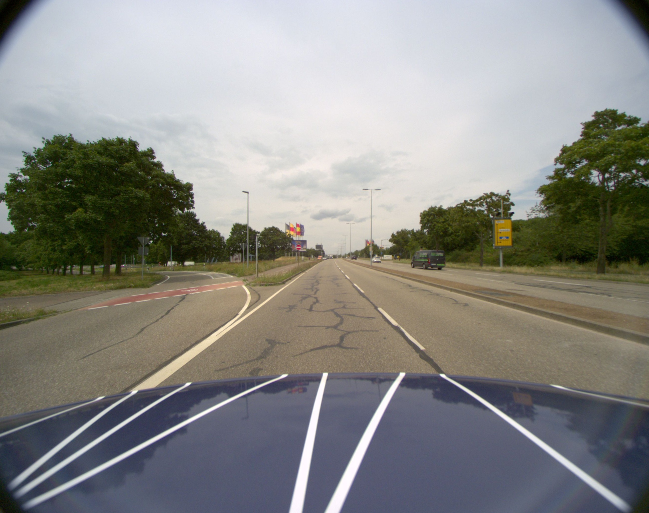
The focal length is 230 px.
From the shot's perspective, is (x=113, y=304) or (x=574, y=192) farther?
(x=574, y=192)

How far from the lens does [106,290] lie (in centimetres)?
1327

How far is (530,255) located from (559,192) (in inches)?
604

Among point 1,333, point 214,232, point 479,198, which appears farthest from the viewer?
point 214,232

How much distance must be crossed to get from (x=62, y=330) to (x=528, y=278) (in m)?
27.1

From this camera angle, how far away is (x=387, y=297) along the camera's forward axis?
9.64m

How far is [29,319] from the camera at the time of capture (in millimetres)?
6926

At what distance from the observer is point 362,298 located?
9.67 metres

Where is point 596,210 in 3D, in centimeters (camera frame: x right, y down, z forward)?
(2081, -375, 1750)

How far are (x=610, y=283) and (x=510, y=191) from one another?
1479cm

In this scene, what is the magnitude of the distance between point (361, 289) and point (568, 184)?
17.6 m

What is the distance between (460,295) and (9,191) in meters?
26.4

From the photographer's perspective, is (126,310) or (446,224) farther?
(446,224)

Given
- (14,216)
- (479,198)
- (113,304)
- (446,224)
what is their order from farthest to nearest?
(446,224) → (479,198) → (14,216) → (113,304)

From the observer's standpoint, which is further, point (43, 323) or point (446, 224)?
point (446, 224)

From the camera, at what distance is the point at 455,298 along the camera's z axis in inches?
344

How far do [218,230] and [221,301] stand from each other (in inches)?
3058

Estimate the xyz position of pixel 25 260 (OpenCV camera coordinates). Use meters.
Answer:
(-102.17, 0.60, 77.68)

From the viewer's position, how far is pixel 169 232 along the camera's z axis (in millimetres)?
28603

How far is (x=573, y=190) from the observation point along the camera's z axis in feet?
54.0

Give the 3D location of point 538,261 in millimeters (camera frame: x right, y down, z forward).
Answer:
(25064, 245, 26895)

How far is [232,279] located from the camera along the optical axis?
19370 millimetres

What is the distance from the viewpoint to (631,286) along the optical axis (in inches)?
501
